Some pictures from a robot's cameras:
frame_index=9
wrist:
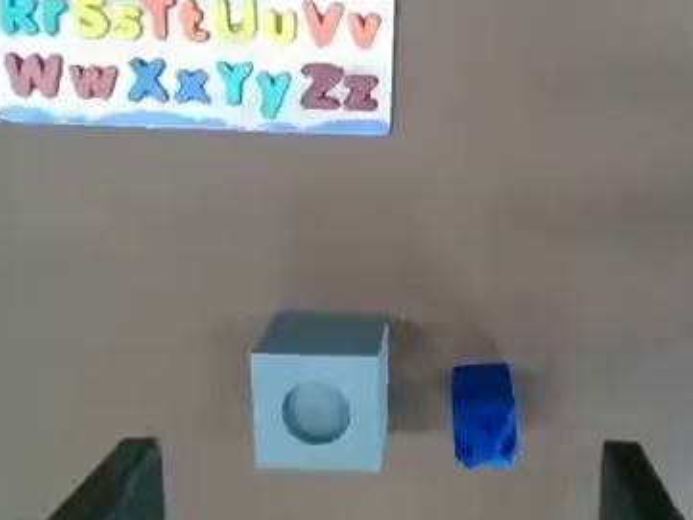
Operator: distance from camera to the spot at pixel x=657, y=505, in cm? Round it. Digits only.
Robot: 11
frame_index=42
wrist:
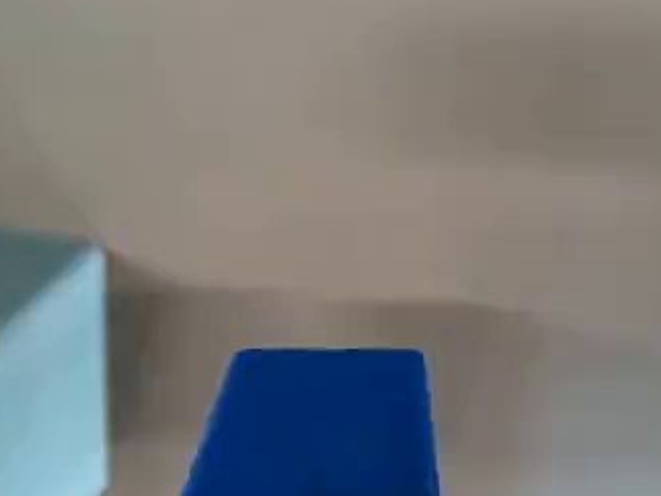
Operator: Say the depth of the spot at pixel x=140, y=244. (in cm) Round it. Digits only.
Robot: 24
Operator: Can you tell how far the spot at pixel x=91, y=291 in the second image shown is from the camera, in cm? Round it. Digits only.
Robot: 24
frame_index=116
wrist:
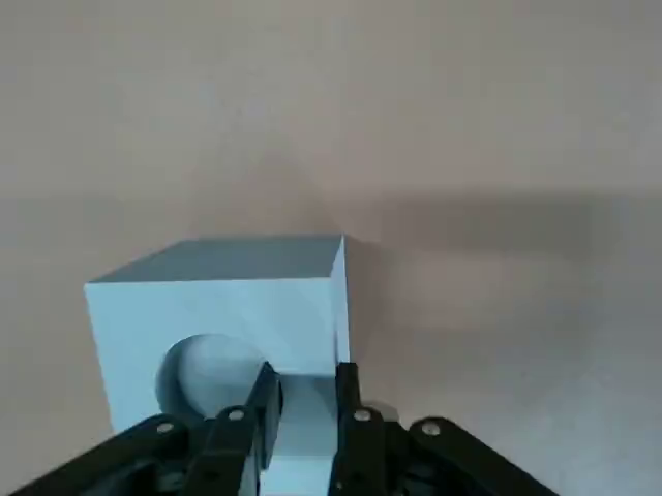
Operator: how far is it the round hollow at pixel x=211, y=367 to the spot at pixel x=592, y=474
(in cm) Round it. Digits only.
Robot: 22
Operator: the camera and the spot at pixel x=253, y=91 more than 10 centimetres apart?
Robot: yes
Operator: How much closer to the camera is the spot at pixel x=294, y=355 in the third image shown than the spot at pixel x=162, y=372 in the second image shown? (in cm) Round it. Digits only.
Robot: 12
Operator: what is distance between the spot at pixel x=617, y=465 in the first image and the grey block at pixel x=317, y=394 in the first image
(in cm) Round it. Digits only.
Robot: 43
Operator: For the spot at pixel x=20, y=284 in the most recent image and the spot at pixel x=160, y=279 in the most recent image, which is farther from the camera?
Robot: spot at pixel x=20, y=284 in the most recent image
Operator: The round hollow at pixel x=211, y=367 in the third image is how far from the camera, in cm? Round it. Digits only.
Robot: 16
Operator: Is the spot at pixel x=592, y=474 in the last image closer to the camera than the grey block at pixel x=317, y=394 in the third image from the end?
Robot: yes
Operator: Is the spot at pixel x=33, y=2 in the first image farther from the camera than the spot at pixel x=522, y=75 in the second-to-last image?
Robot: yes
